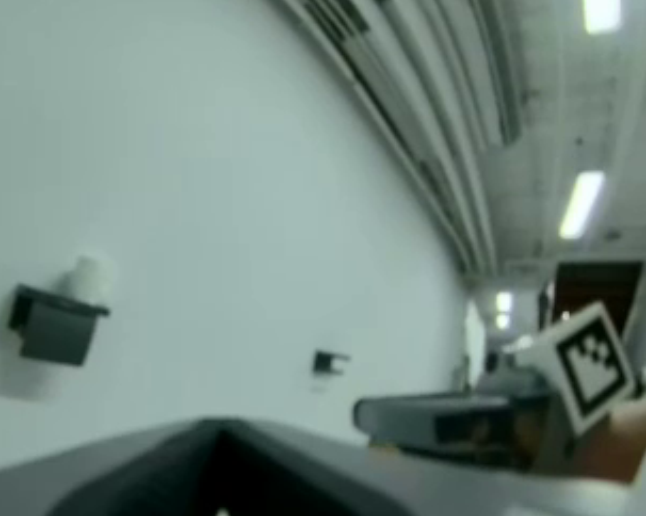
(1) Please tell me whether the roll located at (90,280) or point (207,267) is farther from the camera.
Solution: Point (207,267).
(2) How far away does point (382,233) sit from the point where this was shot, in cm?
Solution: I'd say 204.7 centimetres.
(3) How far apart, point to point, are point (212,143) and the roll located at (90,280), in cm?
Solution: Close to 57.0 centimetres.
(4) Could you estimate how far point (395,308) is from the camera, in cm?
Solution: 223.8 centimetres, roughly.
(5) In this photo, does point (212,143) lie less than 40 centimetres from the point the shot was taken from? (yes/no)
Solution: no
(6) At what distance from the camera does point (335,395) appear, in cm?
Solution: It's about 153.2 centimetres away.
